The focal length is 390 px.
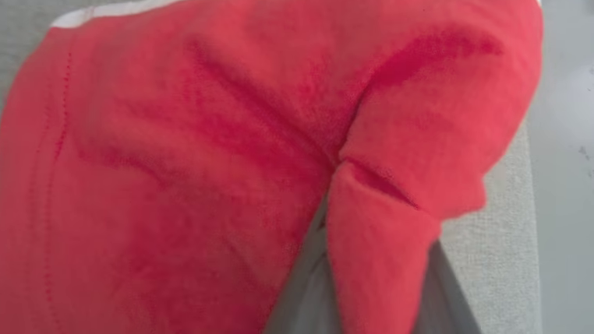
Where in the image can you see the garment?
(184, 167)

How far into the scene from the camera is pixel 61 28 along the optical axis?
153mm

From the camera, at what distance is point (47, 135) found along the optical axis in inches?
5.28

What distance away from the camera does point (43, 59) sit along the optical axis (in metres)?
0.143

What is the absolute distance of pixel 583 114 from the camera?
0.754m

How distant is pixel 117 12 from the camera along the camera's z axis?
16.6 centimetres

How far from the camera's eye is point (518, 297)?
21.5 centimetres

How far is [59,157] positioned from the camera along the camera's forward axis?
0.133 metres

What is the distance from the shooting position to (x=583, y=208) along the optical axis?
0.691 m
